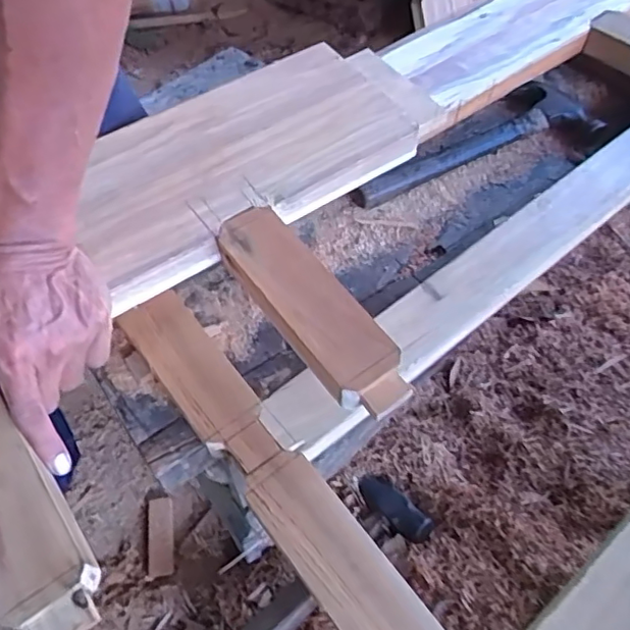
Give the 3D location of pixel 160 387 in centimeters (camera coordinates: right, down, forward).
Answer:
(-12.6, 5.9, 47.5)

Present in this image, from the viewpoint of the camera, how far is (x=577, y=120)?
25.14 inches

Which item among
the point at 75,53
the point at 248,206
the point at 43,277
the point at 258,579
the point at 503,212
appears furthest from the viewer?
the point at 258,579

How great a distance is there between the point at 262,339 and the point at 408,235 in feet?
0.590

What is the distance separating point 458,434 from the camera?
84.4 centimetres

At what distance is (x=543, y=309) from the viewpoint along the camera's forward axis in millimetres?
1012

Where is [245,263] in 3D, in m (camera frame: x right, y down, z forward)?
(-0.051, -0.038, 0.430)

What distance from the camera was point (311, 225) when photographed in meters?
0.575

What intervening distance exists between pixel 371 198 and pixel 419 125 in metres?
0.091

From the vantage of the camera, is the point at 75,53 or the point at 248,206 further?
the point at 248,206

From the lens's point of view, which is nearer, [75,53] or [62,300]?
[75,53]

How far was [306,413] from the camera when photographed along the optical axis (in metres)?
0.432

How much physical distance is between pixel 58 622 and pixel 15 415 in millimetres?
124

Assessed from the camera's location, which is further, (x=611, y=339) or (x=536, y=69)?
(x=611, y=339)

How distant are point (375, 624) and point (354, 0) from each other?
163.6 cm

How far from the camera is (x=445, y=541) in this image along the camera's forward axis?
2.391 feet

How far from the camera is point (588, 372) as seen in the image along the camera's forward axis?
0.863m

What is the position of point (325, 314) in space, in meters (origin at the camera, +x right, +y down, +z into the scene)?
(0.007, 0.000, 0.403)

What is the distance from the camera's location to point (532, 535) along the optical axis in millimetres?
685

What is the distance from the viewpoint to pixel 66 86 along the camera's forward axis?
1.036 ft

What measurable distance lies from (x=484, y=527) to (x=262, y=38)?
1.444 m

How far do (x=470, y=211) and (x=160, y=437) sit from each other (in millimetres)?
368

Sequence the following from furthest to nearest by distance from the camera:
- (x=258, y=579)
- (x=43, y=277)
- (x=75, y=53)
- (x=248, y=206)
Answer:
(x=258, y=579), (x=248, y=206), (x=43, y=277), (x=75, y=53)
